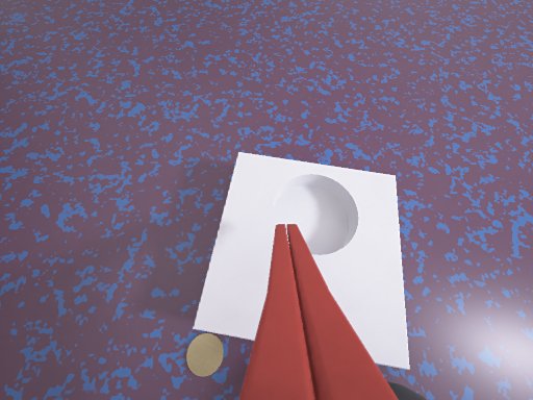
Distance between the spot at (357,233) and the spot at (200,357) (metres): 0.112 m
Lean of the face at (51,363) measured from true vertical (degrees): 90 degrees
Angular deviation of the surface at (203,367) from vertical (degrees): 90 degrees
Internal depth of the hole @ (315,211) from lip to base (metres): 0.016 m
